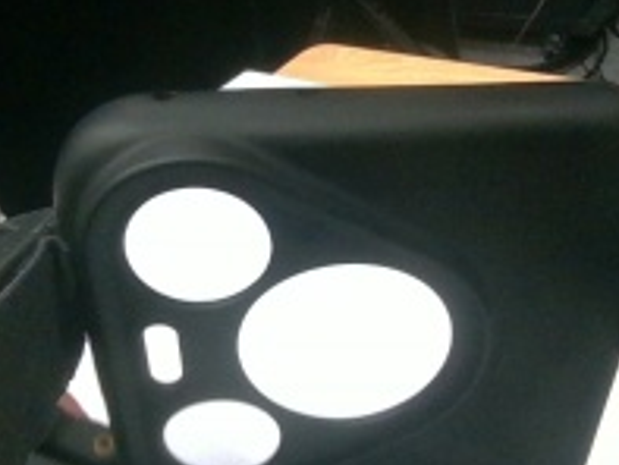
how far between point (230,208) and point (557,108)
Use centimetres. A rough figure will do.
4 centimetres.

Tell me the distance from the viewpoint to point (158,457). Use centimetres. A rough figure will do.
9 centimetres.

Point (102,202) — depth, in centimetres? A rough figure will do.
8 centimetres.

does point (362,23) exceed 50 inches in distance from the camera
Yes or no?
Yes.

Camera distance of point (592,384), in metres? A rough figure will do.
0.10 metres.

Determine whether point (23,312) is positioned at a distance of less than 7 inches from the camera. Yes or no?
Yes.

